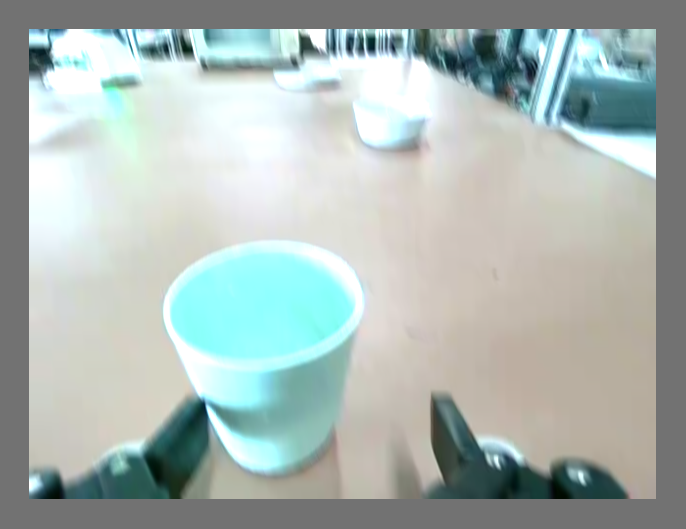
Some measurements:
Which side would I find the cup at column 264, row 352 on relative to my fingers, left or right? Left, judging by the image.
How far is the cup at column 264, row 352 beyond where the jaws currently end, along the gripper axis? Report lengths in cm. 4.4 cm ahead.
